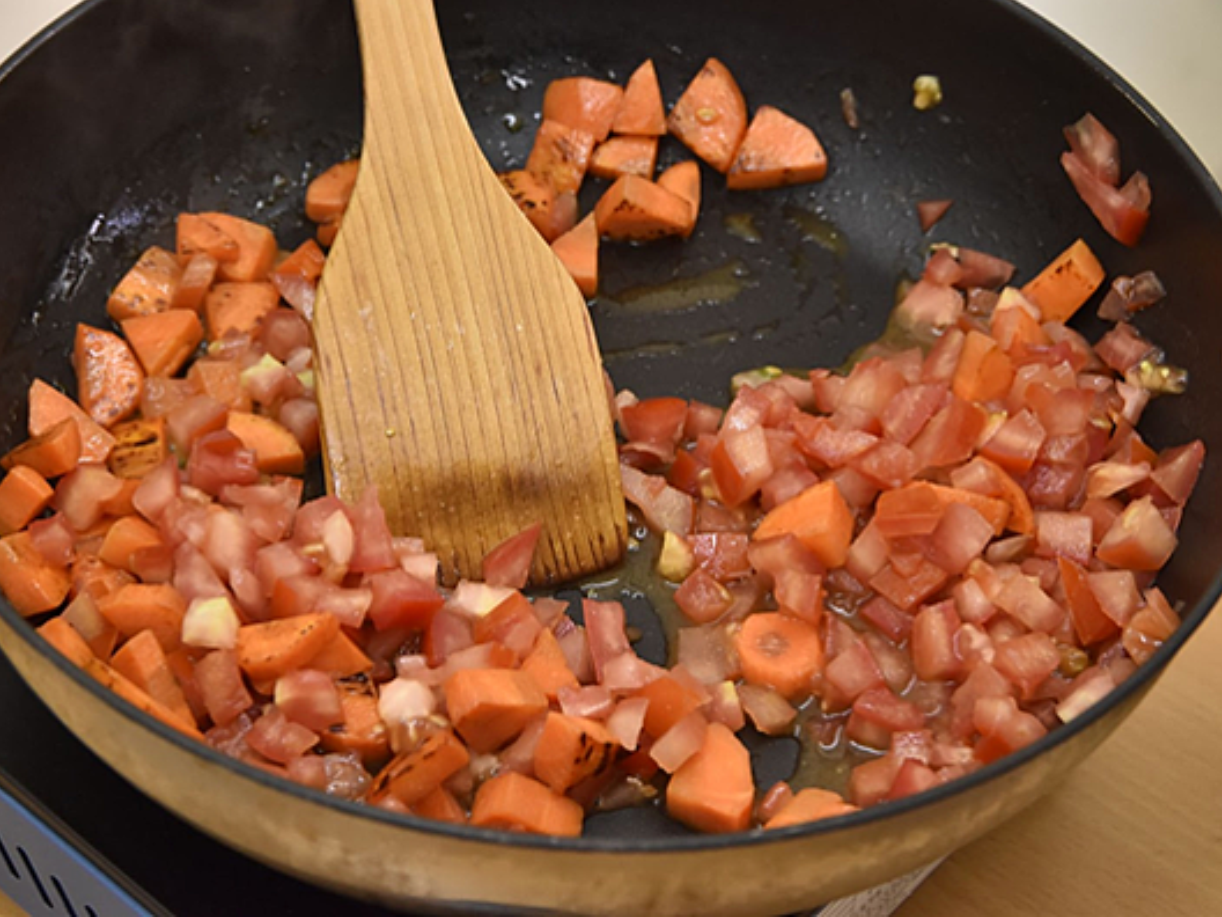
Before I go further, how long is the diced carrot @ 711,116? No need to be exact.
roughly 1 inch
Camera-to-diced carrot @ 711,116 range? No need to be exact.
roughly 19 inches
